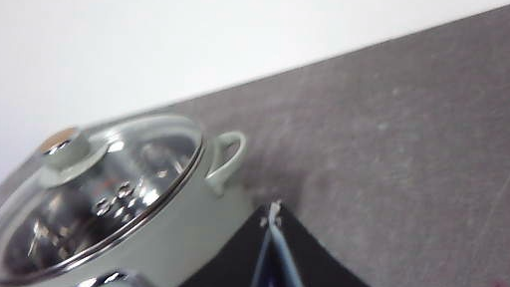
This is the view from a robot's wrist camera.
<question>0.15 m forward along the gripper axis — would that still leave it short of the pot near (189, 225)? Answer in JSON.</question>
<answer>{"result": true}</answer>
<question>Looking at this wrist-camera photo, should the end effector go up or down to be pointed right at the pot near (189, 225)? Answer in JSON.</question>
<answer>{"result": "down"}</answer>
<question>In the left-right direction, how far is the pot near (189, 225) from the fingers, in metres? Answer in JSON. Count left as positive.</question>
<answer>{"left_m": 0.068}</answer>
